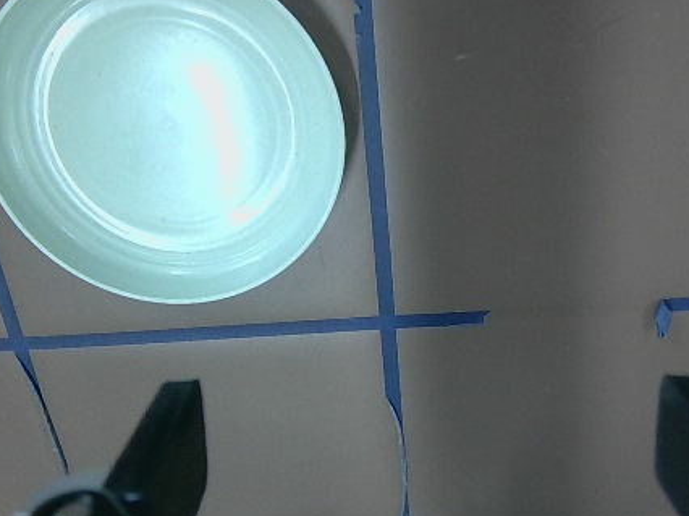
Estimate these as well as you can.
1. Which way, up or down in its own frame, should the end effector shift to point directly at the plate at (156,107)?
In the gripper frame, pointing straight at the plate at (156,107) requires the gripper to move up.
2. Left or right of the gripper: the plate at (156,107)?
Compared with the jaws, the plate at (156,107) is off to the left.
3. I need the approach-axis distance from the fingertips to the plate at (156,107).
The plate at (156,107) lies ahead of the gripper tips, along the gripper axis, by 26.1 centimeters.
